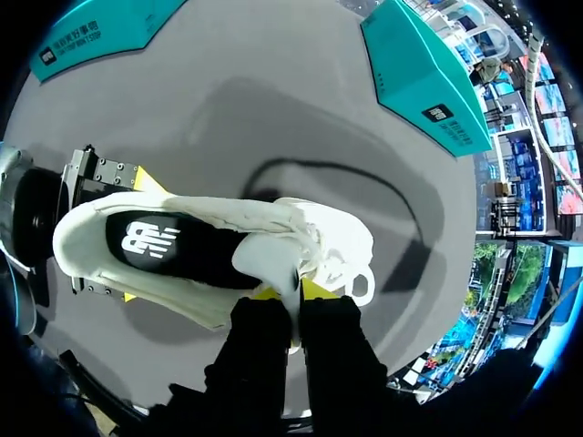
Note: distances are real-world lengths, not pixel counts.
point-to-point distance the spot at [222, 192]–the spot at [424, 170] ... 38 cm
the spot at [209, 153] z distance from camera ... 19 cm
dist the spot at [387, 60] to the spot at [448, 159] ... 32 cm
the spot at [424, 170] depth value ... 33 cm
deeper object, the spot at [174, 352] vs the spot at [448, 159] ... the spot at [448, 159]
